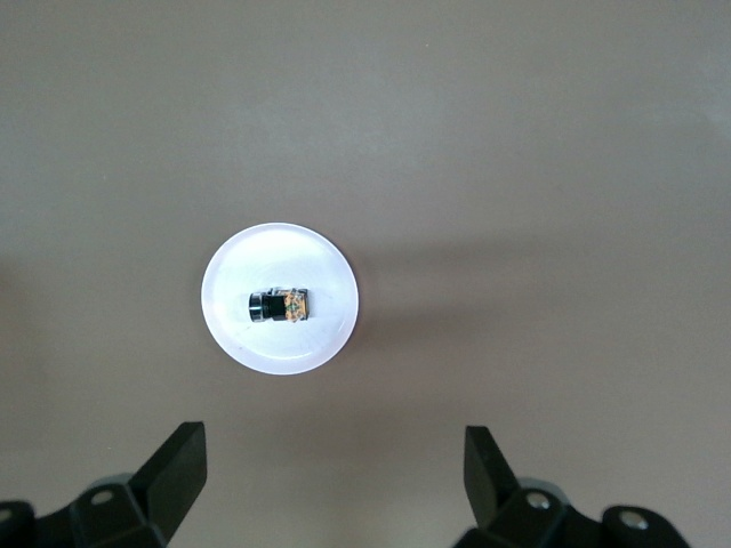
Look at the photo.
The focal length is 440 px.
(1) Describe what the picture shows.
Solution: A small object with a black end and a clear, orange-flecked part lies on a round white plate on a plain greyish-brown surface, with two dark gripper fingers at the bottom edge.
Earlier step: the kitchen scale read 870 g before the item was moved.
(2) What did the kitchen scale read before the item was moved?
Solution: 870 g
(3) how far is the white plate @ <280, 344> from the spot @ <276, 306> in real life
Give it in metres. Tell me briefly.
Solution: approx 0.061 m
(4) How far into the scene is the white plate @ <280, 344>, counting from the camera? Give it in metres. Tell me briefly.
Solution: It's 0.547 m away.
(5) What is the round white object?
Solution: It looks like a shallow white plate or dish.
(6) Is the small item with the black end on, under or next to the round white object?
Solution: On
